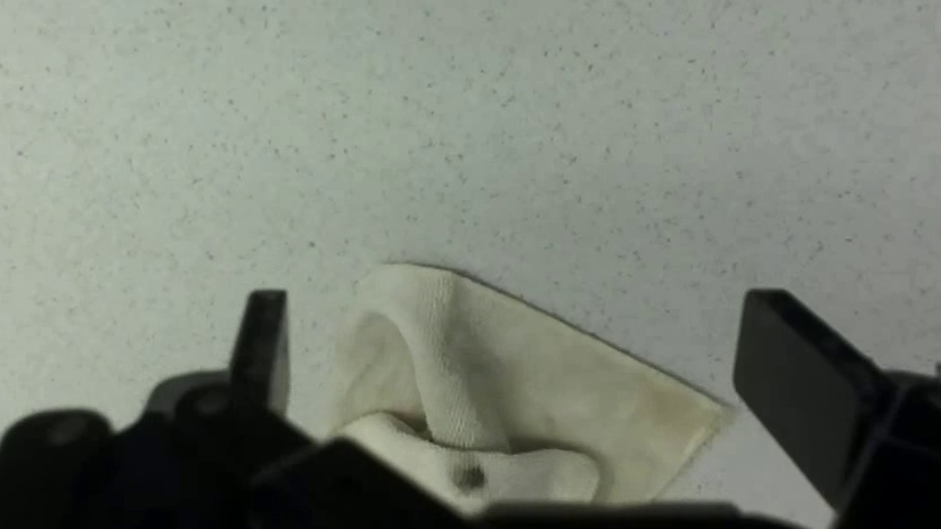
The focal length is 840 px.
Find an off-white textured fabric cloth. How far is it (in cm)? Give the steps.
Location: (498, 404)
Edges: (343, 334), (662, 489)
Size in pixels = sqrt((662 - 343)**2 + (489 - 334)**2) = 355 px
Actual size ~ 17.8 cm
Distance from the camera = focal length * actual size / size in pixels = 840 * 17.8 / 355 = 42.1 cm
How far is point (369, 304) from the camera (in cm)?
38.5
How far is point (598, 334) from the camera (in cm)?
40.0
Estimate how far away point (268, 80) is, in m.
0.373
